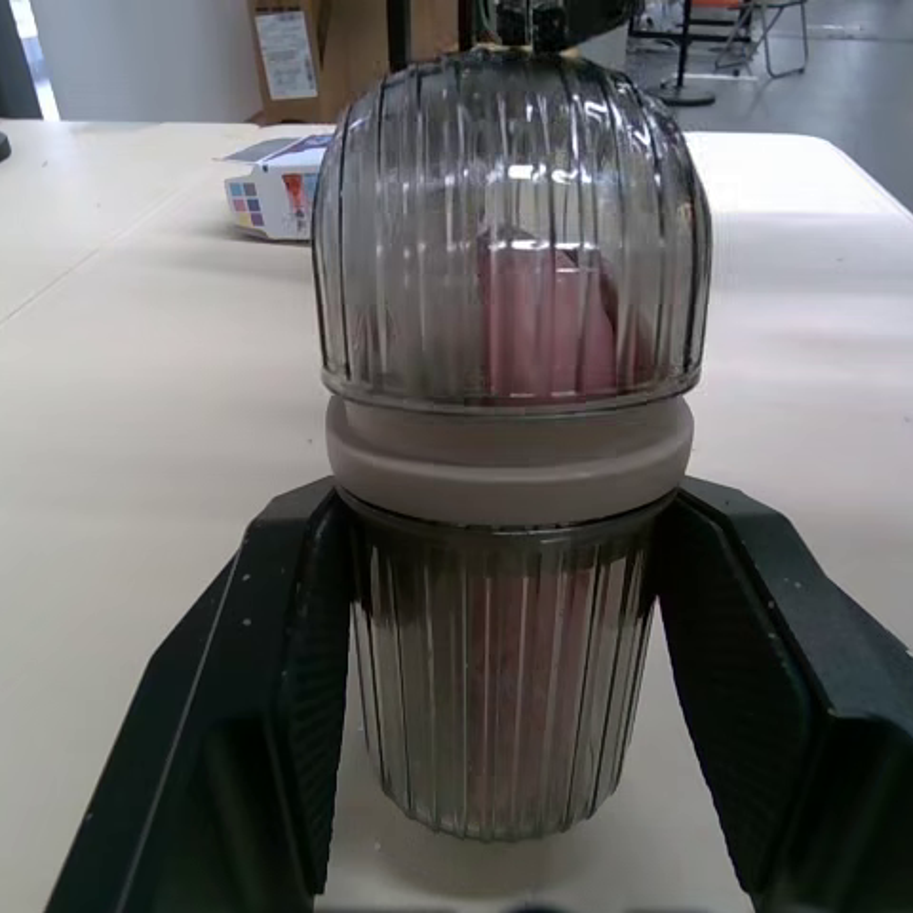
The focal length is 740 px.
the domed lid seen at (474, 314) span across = 1.7 inches.
